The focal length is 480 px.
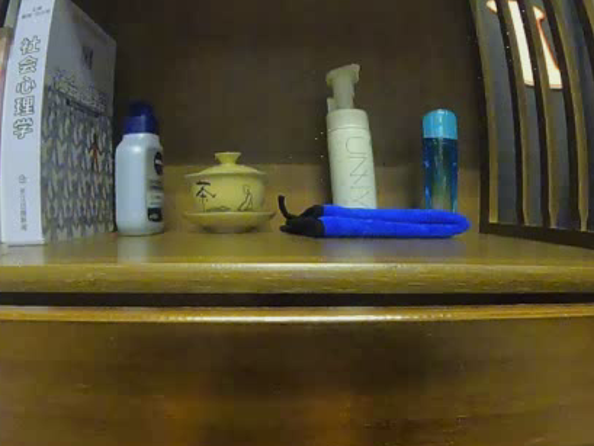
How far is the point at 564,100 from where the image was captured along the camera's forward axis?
1.183ft

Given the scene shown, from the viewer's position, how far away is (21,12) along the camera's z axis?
313 mm

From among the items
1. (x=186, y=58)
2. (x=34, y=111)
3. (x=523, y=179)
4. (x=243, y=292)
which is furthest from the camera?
(x=186, y=58)

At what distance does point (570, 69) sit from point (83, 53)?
43.0 cm

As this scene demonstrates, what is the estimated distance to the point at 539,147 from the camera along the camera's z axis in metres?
0.41

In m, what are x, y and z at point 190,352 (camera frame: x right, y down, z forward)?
(-0.030, 0.042, 0.127)

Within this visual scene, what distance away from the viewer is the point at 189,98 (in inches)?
20.88

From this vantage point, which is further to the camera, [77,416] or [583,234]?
[583,234]

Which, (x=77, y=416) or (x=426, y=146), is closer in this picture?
(x=77, y=416)

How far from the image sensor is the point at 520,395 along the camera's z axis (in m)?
0.13

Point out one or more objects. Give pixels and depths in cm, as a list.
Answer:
- lidded ceramic cup [228,191]: 41.2 cm
- white bottle [141,176]: 39.4 cm
- drawer [263,407]: 12.8 cm
- blue bottle [440,156]: 45.0 cm
- worktop [263,268]: 18.5 cm
- folded blue cloth [376,223]: 37.2 cm

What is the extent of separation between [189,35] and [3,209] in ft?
1.12

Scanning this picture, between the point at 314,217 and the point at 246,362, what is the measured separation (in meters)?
0.26

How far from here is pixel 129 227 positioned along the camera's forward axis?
1.289ft

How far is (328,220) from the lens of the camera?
0.36m

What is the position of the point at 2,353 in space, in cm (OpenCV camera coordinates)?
(-9.4, 4.4, 12.5)

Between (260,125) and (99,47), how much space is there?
20.6 cm

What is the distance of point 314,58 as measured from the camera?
1.777 ft
